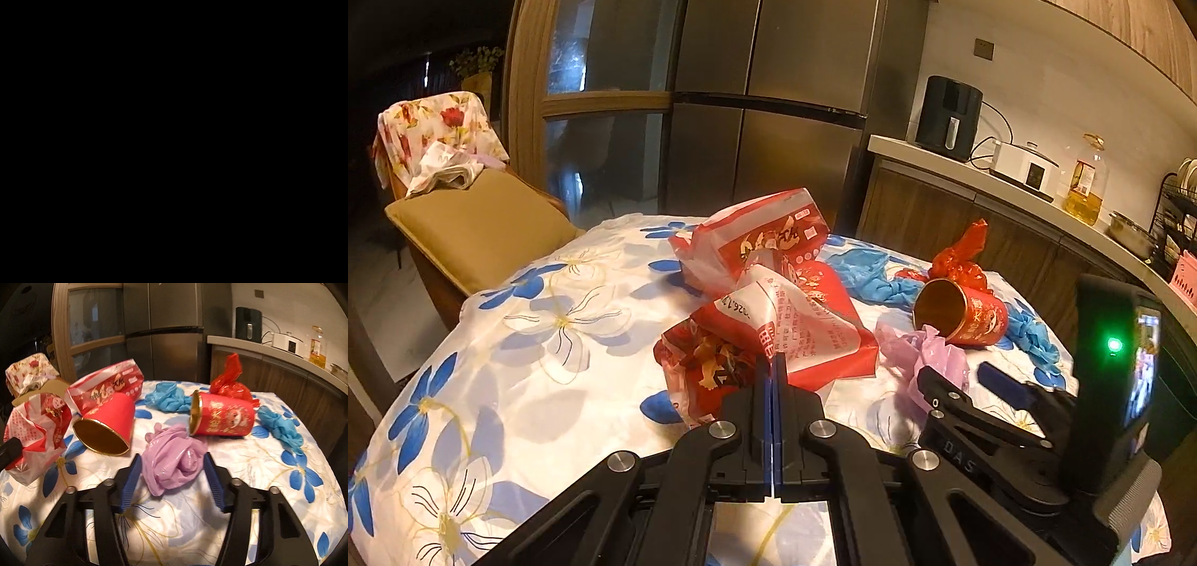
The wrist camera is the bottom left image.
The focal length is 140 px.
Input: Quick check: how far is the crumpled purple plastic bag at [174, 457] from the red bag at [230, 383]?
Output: About 7.1 in
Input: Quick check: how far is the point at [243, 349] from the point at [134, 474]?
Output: About 31.4 in
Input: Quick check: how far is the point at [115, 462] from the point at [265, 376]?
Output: About 31.3 in
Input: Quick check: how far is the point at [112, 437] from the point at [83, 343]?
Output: About 42.7 in
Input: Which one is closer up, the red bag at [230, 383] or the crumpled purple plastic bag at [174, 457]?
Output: The crumpled purple plastic bag
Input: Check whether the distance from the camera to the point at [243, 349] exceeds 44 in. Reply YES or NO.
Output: NO
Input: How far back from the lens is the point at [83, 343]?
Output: About 29.8 in
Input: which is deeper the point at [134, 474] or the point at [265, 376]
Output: The point at [265, 376]
